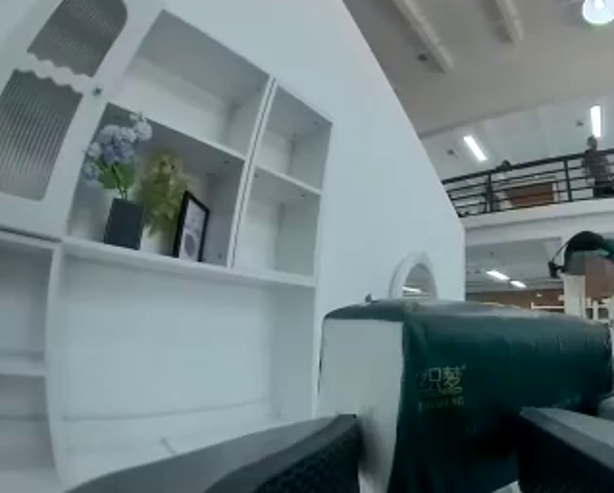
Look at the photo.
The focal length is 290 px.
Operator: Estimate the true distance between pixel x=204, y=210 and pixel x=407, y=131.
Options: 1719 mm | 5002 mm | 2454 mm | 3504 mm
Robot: 1719 mm
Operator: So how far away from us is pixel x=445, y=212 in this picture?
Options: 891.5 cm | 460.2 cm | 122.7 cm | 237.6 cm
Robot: 237.6 cm
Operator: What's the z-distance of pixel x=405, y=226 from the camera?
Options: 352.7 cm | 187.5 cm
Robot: 187.5 cm
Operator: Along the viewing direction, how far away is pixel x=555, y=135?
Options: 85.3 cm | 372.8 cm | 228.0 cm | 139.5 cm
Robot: 372.8 cm
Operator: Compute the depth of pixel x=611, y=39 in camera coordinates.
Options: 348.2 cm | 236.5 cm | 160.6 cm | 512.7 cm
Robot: 236.5 cm
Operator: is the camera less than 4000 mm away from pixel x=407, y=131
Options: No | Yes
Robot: Yes
